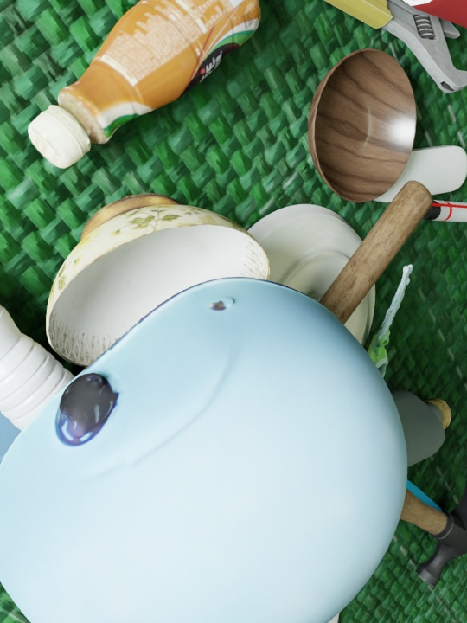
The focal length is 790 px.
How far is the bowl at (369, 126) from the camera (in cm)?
64.2
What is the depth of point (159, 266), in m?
0.47
